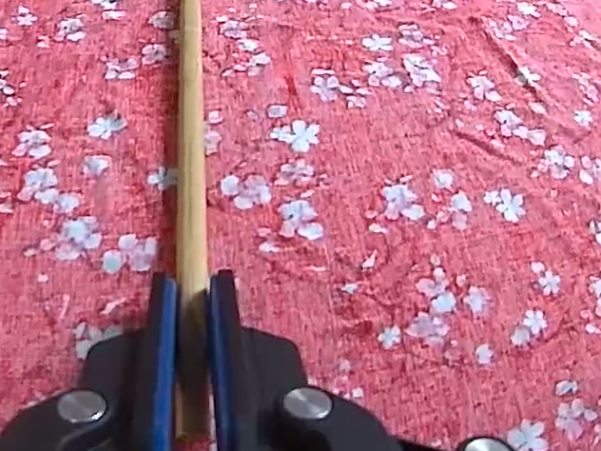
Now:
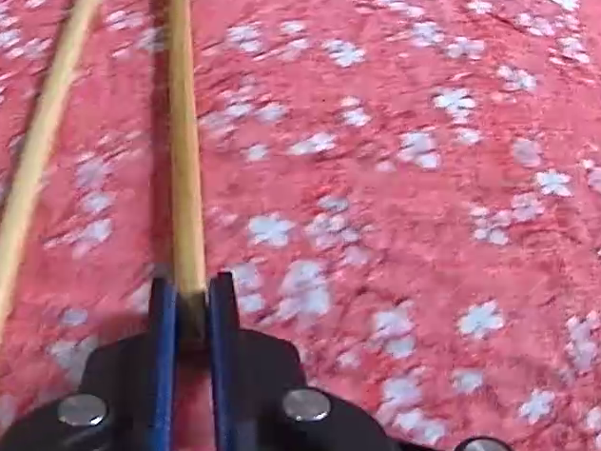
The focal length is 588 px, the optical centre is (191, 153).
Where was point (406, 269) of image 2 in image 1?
out of view
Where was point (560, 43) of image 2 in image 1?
[280, 212]
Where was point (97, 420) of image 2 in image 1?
on the gripper
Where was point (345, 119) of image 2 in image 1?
out of view
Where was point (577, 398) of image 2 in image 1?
out of view
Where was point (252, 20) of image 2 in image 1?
out of view
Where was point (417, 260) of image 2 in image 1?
out of view
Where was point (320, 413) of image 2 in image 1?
on the gripper
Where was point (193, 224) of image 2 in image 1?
out of view
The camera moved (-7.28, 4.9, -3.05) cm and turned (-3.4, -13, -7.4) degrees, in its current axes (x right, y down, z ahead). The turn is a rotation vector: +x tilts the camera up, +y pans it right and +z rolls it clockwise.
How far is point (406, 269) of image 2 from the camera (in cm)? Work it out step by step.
In image 1: out of view, so can't triangulate
Estimated depth ≈ 13.0 cm
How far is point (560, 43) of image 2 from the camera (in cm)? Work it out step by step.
In image 1: (280, 212)
Lens distortion: too large to triangulate
Estimated depth ≈ 16.9 cm
